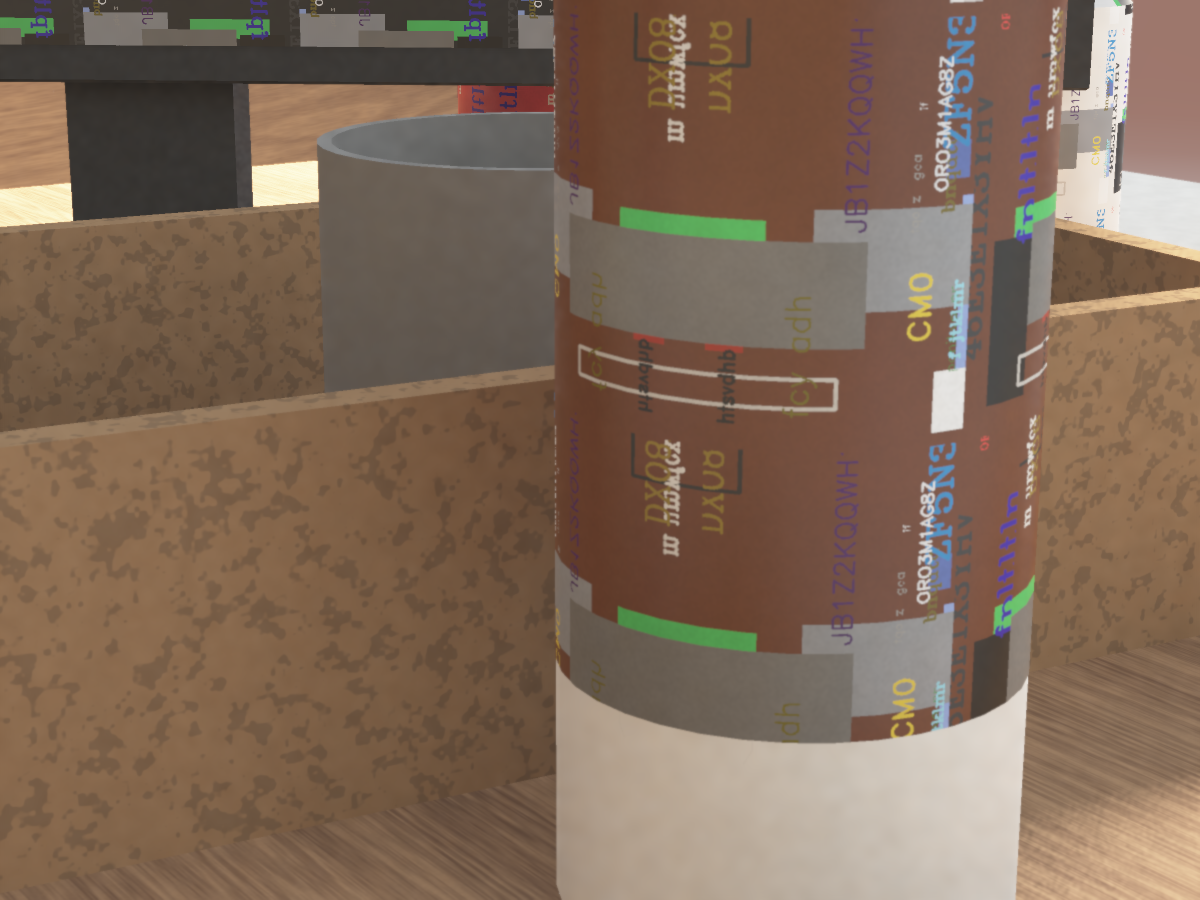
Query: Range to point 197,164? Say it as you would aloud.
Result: Seventy-three centimetres
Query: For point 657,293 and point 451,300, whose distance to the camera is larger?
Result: Point 451,300
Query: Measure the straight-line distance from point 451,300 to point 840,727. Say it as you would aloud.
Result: Fifteen centimetres
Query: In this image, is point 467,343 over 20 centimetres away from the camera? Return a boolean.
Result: True
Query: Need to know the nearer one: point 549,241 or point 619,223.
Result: Point 619,223
